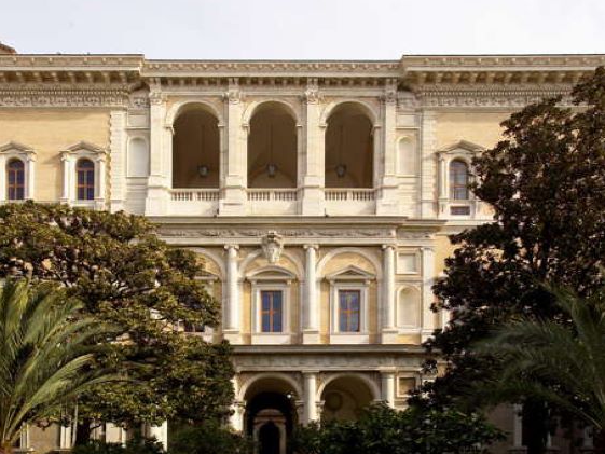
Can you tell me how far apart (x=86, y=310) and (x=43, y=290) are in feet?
22.6

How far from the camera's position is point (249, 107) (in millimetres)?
36189

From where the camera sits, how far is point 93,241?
26418mm

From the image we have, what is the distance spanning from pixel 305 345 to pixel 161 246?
29.9 feet

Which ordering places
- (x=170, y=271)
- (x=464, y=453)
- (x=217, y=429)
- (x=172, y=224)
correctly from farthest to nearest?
1. (x=172, y=224)
2. (x=170, y=271)
3. (x=217, y=429)
4. (x=464, y=453)

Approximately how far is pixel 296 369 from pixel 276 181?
10.6 metres

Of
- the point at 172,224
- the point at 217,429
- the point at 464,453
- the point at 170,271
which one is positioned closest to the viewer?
the point at 464,453

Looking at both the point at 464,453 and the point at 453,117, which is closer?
the point at 464,453

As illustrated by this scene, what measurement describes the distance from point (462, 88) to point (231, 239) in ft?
38.6

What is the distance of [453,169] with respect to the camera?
36.5m

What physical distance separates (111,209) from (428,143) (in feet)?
44.9

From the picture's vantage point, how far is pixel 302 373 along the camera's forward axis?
113ft

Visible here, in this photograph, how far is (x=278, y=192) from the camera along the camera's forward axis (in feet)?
119

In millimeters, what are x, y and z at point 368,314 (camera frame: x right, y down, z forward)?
(2715, 3615, 35232)

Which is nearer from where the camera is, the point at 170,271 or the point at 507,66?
the point at 170,271

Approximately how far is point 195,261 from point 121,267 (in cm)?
337

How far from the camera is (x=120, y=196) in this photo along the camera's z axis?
116 feet

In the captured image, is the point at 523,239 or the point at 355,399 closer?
the point at 523,239

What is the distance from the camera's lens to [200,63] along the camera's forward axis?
35623 mm

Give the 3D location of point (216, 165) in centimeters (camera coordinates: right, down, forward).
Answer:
(-423, -301, 4125)

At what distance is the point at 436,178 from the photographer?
119 ft

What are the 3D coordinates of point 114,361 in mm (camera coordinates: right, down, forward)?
(-5591, 4013, 25078)

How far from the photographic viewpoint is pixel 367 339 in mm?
34993
